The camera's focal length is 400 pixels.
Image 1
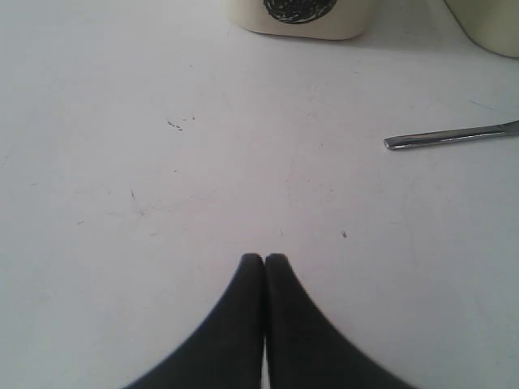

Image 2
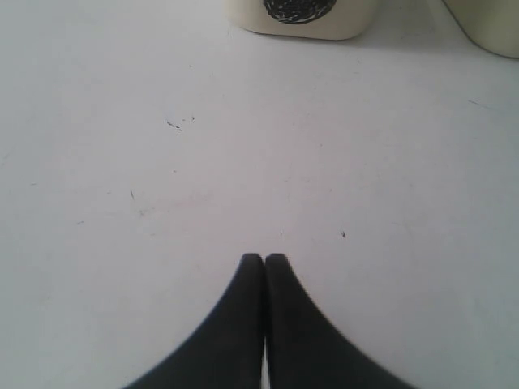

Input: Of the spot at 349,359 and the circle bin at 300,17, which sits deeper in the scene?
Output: the circle bin at 300,17
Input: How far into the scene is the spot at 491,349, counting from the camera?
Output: approx. 214 mm
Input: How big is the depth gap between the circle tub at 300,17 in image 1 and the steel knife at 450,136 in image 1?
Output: approx. 52 mm
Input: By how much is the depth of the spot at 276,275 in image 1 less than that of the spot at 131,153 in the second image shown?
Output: 181 mm
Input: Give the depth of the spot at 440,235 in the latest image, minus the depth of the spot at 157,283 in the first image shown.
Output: 42 mm
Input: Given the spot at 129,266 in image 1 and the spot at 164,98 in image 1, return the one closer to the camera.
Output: the spot at 129,266 in image 1
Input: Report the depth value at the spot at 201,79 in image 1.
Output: approx. 348 mm
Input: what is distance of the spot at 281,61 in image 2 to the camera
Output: approx. 380 mm
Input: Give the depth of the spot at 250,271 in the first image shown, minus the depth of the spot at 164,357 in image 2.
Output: -92 mm
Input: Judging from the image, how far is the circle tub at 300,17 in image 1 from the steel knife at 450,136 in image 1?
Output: approx. 174 mm
